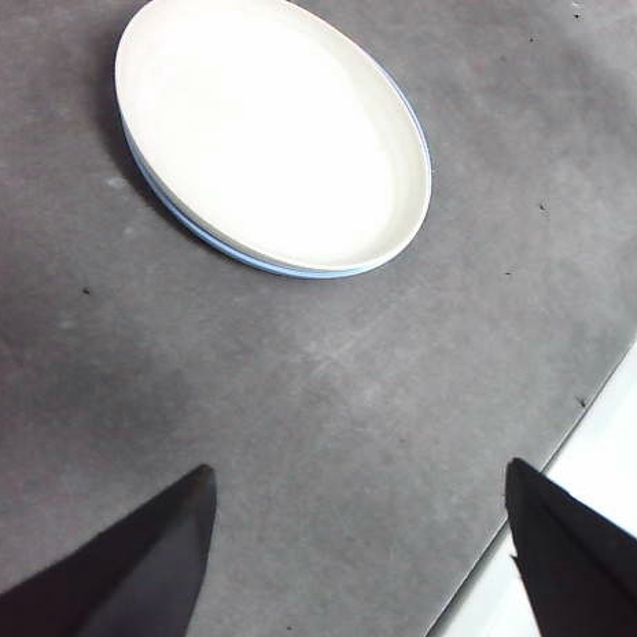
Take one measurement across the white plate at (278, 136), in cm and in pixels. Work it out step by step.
Real size ≈ 20.4 cm
Opposite edges: (125, 30), (416, 229)
Size in the image = √((416 − 125)² + (229 − 30)²) = 353 px
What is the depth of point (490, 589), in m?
0.362
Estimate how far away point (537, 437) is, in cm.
41.7
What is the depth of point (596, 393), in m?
0.454
